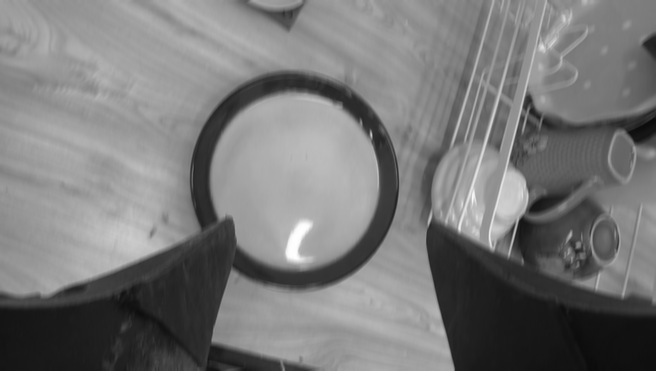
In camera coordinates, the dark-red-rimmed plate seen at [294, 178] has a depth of 0.324 m.
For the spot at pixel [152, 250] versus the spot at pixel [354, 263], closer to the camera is the spot at pixel [152, 250].
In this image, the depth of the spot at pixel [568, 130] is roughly 0.366 m.
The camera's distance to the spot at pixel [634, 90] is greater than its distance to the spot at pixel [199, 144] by 0.051 m.
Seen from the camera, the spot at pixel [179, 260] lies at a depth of 0.095 m.
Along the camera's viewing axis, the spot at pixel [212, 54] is 0.303 m out.
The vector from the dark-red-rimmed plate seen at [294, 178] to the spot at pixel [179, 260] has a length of 0.231 m.
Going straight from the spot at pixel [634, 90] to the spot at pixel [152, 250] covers 0.478 m.
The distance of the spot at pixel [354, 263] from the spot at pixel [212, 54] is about 0.239 m.
